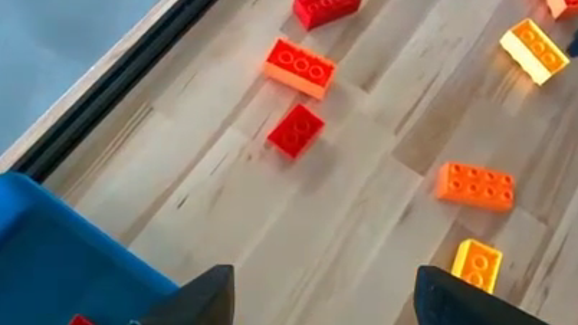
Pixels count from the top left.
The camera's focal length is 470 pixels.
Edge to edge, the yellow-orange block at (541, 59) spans 0.037m.
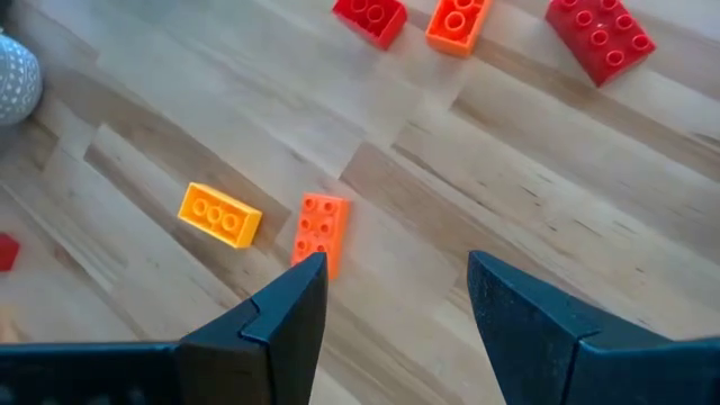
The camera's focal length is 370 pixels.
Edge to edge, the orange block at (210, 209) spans 0.036m.
